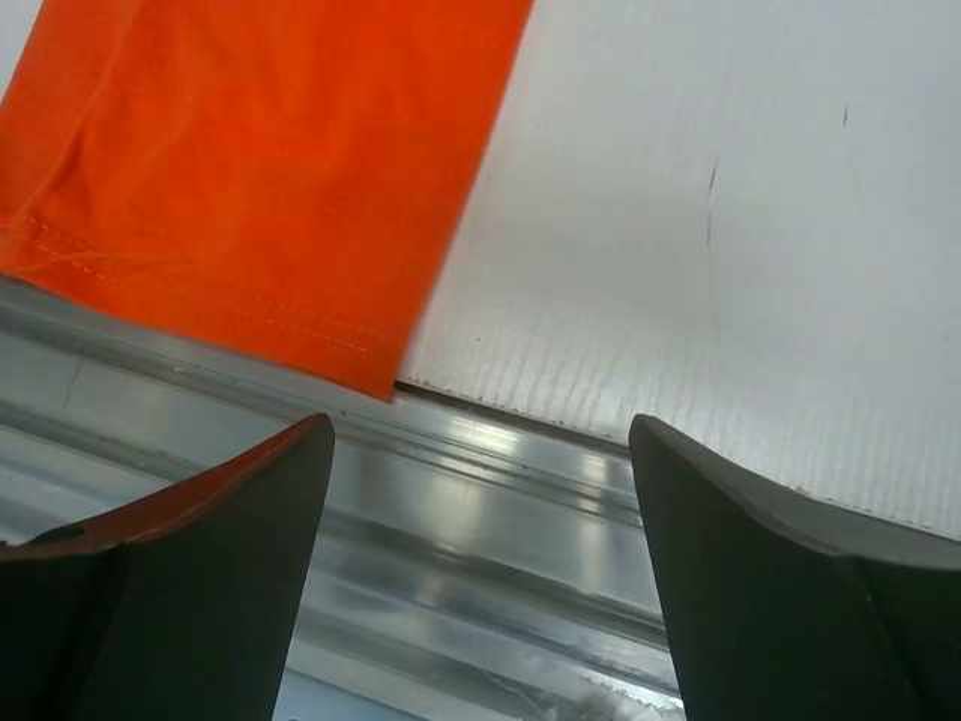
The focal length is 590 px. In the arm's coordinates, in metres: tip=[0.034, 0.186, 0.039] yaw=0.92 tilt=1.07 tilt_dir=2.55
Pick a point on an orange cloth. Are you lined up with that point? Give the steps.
Orange cloth: pixel (242, 176)
Spot straight below the gripper: (488, 444)
Gap right in the picture: about -0.081 m
Gap up in the picture: about 0.089 m
Picture right, in the arm's axes = (cos(yaw), sin(yaw)) = (cos(0.92), sin(0.92)) = (0.606, 0.796)
Picture up, in the arm's axes = (-sin(yaw), cos(yaw)) = (-0.796, 0.606)
Move = gap right * picture right + gap up * picture up = -0.081 * (0.606, 0.796) + 0.089 * (-0.796, 0.606) = (-0.120, -0.011) m
New position = tip + move = (0.034, 0.186) + (-0.120, -0.011) = (-0.086, 0.175) m
Length of the move = sqrt((-0.120)^2 + (-0.011)^2) = 0.121 m
Lined up (within 0.02 m)? 0.121 >= 0.02, so no
